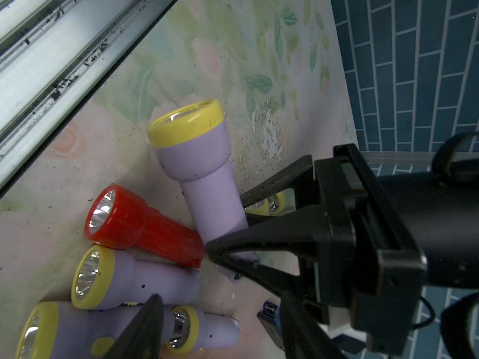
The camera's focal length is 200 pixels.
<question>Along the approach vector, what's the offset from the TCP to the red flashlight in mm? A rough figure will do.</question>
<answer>About 68mm</answer>
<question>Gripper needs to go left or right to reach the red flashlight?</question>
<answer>Left</answer>
